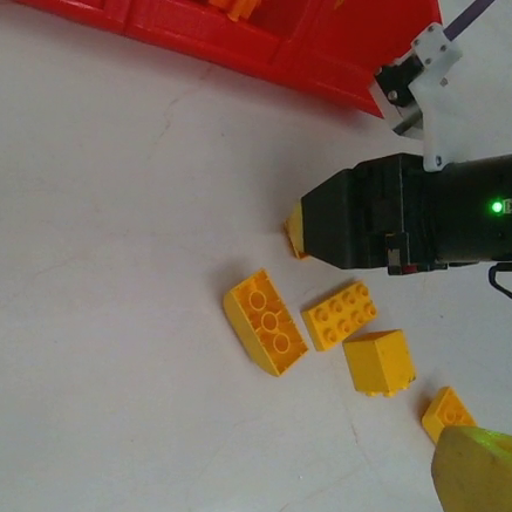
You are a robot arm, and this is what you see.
In gripper coordinates, the vertical delta from the gripper's pointing axis to the red tray located at (323, 47) is 0.081 m up.
